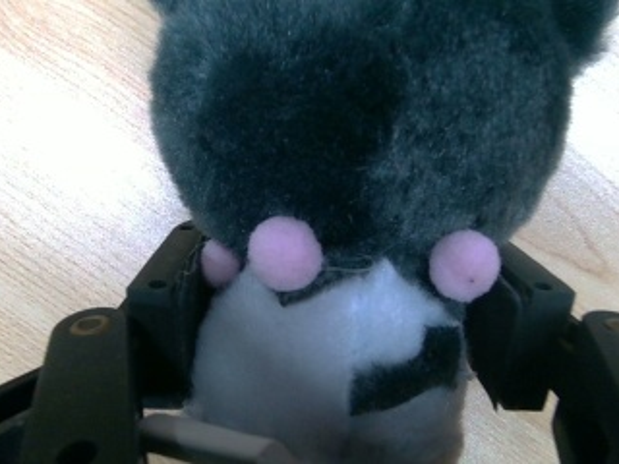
depth at the surface at (515, 435) (mm)	115
depth at the surface at (155, 194) (mm)	107
depth at the surface at (347, 316) (mm)	64
